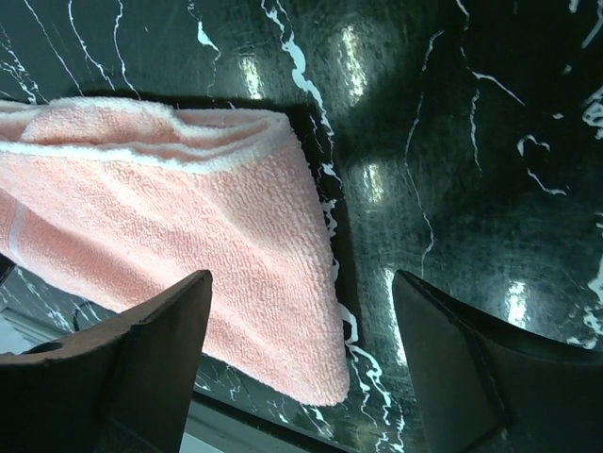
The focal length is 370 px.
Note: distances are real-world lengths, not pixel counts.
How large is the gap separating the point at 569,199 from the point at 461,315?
0.058m

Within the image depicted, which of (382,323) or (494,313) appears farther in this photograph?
(382,323)

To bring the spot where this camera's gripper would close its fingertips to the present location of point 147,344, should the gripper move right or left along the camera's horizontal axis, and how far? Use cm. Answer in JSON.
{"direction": "left", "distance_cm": 3.6}

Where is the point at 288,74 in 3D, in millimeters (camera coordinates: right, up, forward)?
(-6, 58, 136)

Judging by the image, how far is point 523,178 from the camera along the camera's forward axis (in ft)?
0.391

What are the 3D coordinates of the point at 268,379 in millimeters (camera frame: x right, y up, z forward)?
(-23, -95, 234)

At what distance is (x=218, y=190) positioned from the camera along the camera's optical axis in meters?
0.147

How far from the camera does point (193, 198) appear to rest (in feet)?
0.590

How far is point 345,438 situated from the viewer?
0.986 ft

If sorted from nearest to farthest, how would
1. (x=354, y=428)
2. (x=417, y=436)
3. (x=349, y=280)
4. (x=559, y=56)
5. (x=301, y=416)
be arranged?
(x=559, y=56)
(x=349, y=280)
(x=417, y=436)
(x=354, y=428)
(x=301, y=416)

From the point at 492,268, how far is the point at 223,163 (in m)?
0.111

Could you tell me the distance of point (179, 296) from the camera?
111 millimetres

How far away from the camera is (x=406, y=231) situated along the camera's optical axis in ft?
0.502

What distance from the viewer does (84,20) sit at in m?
0.168

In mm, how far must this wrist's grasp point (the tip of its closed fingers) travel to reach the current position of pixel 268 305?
54

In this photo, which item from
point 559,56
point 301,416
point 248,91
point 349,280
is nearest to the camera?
point 559,56

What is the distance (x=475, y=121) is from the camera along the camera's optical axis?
0.116 metres

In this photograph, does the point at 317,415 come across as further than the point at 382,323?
Yes

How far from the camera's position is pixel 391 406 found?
0.238 meters

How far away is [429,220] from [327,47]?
2.90 inches

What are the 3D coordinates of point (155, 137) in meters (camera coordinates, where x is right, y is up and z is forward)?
(-0.071, 0.044, 0.173)

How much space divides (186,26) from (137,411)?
0.137 m

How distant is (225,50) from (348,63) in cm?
5.1

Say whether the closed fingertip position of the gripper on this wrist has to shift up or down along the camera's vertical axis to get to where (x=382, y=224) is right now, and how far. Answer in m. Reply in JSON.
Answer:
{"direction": "up", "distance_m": 0.022}

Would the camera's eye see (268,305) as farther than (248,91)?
Yes

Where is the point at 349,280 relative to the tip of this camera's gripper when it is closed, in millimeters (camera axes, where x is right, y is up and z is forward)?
(24, -6, 38)

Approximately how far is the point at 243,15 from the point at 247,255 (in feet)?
0.349
